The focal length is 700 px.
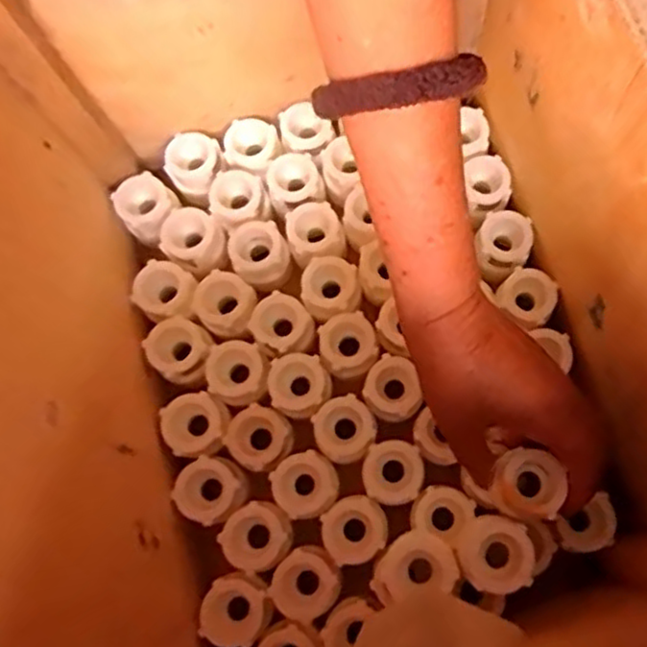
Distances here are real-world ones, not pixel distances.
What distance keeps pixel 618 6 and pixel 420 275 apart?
0.146 meters

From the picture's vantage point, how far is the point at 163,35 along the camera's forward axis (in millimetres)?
401

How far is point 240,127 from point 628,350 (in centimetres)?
30.4

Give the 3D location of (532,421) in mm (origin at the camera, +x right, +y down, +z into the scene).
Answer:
(105, 49, 342)

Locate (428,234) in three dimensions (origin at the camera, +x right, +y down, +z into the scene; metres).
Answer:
(0.051, -0.042, 0.323)

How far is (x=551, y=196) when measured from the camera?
41.5 centimetres

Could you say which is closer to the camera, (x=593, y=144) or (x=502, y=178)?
(x=593, y=144)

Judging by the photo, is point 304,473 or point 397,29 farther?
point 304,473

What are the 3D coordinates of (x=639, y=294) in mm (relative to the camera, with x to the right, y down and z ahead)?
(155, -14, 325)

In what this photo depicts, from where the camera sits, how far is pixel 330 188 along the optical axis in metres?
0.498

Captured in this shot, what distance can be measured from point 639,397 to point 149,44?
1.126 ft

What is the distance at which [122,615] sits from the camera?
33.2 centimetres

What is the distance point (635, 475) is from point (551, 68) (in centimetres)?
24.5

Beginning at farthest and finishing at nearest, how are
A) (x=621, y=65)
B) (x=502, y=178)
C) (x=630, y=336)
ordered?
1. (x=502, y=178)
2. (x=630, y=336)
3. (x=621, y=65)

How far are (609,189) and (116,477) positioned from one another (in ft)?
0.929

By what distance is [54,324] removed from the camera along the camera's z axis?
13.42 inches

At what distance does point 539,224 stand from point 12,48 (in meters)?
0.318

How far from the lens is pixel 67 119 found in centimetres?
41.5

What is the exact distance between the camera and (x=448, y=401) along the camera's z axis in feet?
1.191

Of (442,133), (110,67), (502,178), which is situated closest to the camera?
(442,133)

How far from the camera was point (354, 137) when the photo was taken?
1.029ft

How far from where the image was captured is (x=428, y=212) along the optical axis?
0.318 m

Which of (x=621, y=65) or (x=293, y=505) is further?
(x=293, y=505)
